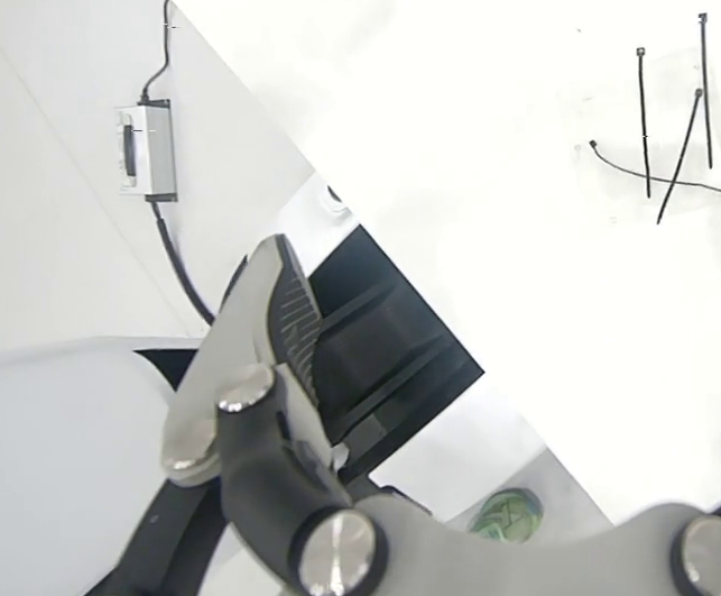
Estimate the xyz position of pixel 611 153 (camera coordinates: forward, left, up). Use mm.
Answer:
(294, -163, 94)

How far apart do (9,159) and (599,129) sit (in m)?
2.27

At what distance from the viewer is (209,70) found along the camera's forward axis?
149.1 cm

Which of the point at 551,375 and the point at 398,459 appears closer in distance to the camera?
the point at 551,375

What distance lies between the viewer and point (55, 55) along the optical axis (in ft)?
6.15

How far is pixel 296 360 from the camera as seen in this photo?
0.354 ft

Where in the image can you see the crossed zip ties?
(646, 121)

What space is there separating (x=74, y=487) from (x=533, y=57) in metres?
0.43

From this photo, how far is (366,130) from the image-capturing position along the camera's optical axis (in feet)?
1.35

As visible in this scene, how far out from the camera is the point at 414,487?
0.90 metres

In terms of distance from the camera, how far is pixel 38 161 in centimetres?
203.9

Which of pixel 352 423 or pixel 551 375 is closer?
pixel 551 375

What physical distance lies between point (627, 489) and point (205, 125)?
4.867 ft

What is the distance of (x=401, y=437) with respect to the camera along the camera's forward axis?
0.87 metres

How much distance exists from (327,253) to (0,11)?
1793 mm

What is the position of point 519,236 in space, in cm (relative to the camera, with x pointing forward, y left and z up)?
(35.1, -11.4, 4.3)

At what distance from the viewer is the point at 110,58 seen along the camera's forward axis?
1722 millimetres

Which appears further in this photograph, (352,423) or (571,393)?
(352,423)
